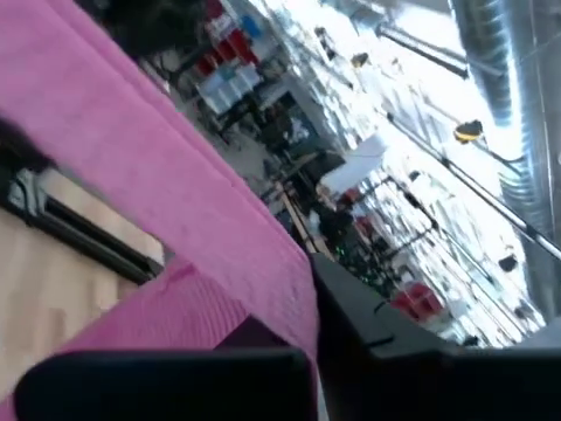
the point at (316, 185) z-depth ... 428.7 cm.
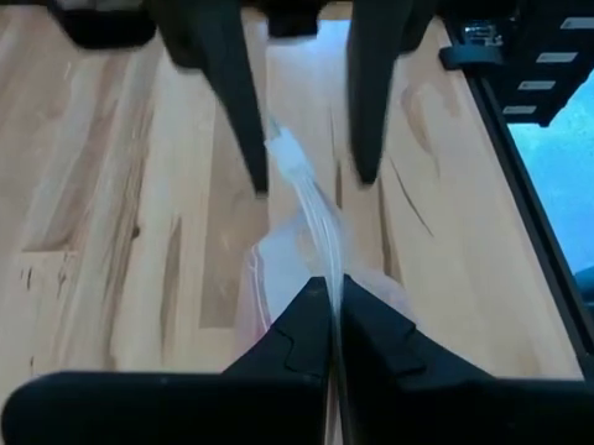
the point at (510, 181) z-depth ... 31.9 cm.
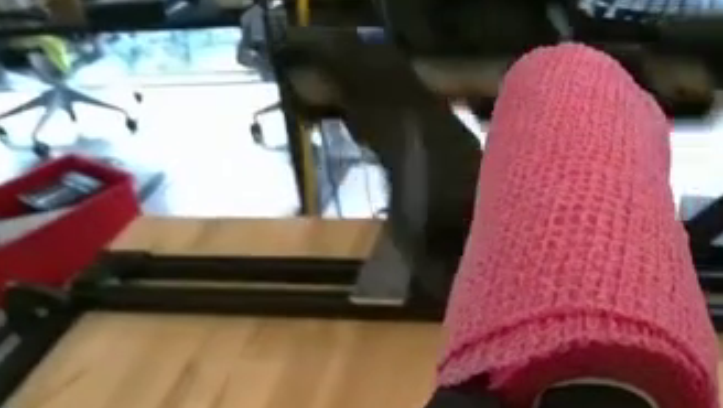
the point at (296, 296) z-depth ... 70.2 cm.
